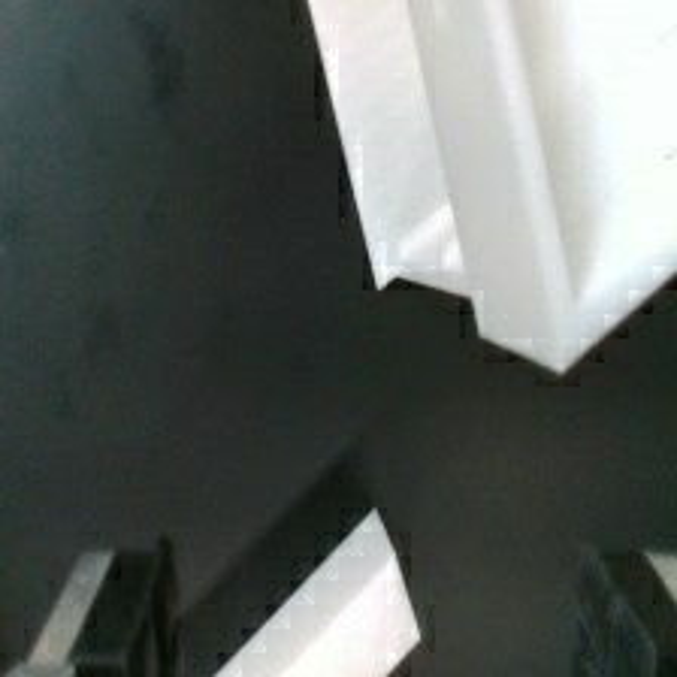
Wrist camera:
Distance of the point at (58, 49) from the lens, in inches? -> approximately 6.6 in
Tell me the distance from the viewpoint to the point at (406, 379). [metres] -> approximately 0.196 m
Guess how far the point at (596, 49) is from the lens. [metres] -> approximately 0.095 m
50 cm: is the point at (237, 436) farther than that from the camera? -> no
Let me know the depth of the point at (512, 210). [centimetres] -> approximately 7.6 cm
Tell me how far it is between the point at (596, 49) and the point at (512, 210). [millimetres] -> approximately 37 mm
